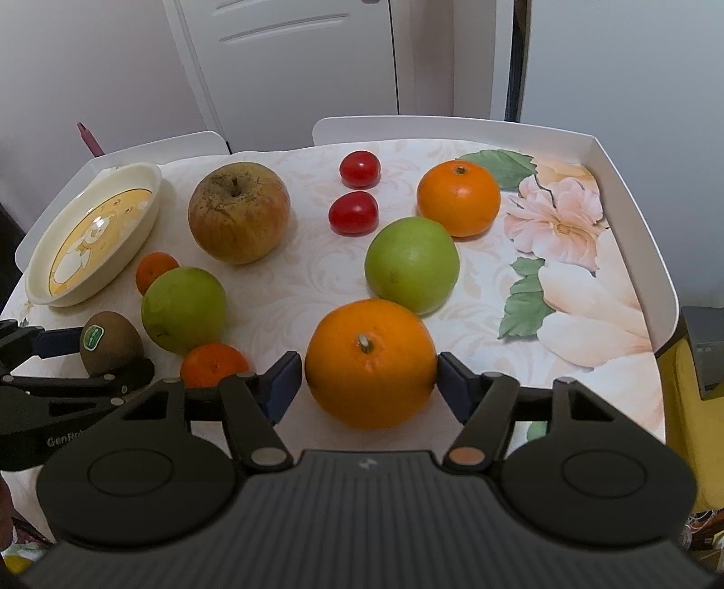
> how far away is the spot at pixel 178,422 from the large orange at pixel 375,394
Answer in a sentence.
The 3D distance between the large orange at pixel 375,394 and the spot at pixel 178,422 comes to 71 mm.
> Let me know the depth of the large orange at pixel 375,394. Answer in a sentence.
Looking through the camera, the large orange at pixel 375,394 is about 117 mm away.
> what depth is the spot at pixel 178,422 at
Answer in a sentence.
The camera is separated from the spot at pixel 178,422 by 65 mm.
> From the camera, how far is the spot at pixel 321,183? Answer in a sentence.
Measured from the camera, the spot at pixel 321,183 is 283 mm away.
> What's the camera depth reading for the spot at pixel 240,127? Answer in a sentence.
The picture puts the spot at pixel 240,127 at a depth of 1245 mm.
